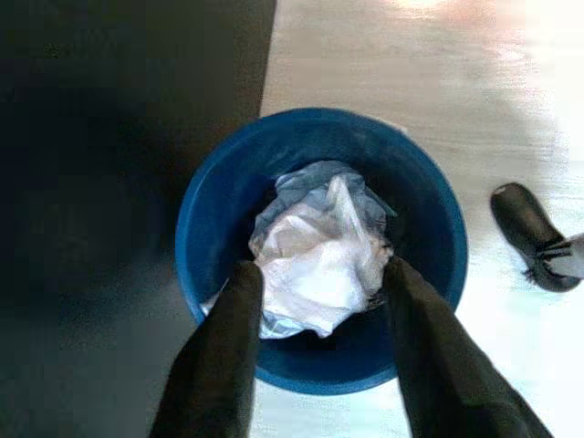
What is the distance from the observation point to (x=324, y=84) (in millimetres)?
617

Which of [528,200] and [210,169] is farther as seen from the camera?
[528,200]

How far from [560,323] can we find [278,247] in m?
0.479

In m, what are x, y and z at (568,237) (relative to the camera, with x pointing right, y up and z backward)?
(0.397, -0.028, -0.537)

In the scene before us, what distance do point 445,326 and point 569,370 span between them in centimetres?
66.9

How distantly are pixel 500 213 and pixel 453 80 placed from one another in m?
0.223

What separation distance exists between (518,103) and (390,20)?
0.243 m

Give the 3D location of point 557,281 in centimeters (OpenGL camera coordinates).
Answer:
(39.6, -9.5, -55.9)

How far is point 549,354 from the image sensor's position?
575 millimetres

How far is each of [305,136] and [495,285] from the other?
397mm

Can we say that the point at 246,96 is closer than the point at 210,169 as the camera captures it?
No

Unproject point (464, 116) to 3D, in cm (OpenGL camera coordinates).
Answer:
(27.1, 16.3, -59.1)

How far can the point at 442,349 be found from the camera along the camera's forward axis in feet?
0.231

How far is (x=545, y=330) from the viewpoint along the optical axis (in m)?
0.576

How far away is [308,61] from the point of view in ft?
2.034

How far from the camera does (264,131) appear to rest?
1.252 feet

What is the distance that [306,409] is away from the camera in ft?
2.055

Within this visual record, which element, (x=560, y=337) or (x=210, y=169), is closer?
(x=210, y=169)

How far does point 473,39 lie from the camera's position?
1.929 feet

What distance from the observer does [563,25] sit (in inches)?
22.41

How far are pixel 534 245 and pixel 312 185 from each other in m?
0.354
